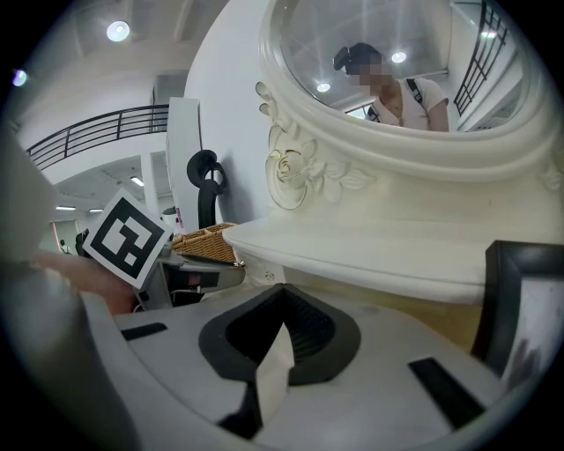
[request] How much distance separates the camera from point x=385, y=135?
A) 111 mm
B) 68 mm
[reply] A
[request] I want to know how far point x=379, y=151 is from the camera.
A) 123 mm
B) 181 mm
C) 268 mm
D) 83 mm
[reply] A
[request] Point x=374, y=191 is less than 80 mm from camera, true?
A) No
B) Yes
[reply] A
[request] Could you tell me how far apart point x=325, y=263 and point x=233, y=195 really are?
A) 578 mm
B) 2389 mm
C) 1175 mm
[reply] A
